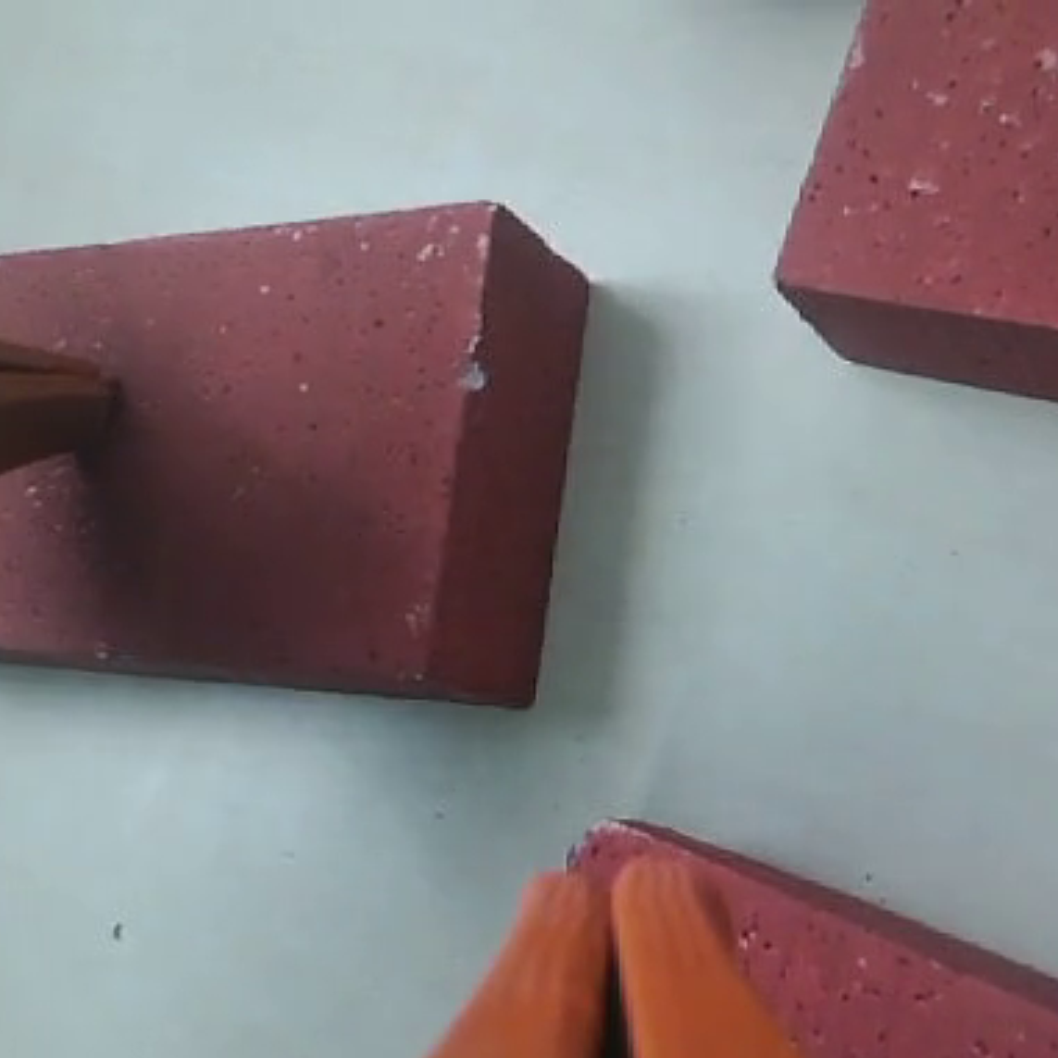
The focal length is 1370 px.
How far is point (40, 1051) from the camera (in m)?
0.411
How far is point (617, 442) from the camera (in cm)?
35.7
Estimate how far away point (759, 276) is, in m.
0.347
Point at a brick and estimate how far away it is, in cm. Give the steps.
Location: (315, 506)
Edge pixels: (201, 675), (239, 233)
Size in the image = √((239 - 201)² + (675 - 233)²) = 444 px
True size ≈ 11.4 cm
Depth = focal length × true size / size in the image = 1370 × 11.4 / 444 = 35.2 cm
